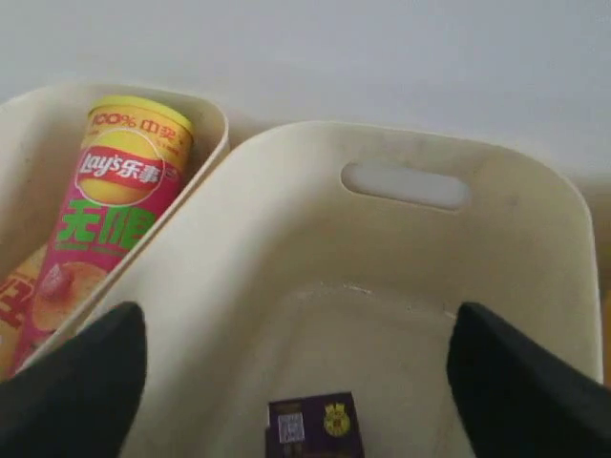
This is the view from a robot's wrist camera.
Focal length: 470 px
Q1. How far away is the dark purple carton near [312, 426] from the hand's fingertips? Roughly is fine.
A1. 15 cm

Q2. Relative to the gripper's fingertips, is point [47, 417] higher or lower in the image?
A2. lower

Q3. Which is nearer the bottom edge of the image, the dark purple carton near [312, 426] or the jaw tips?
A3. the dark purple carton near [312, 426]

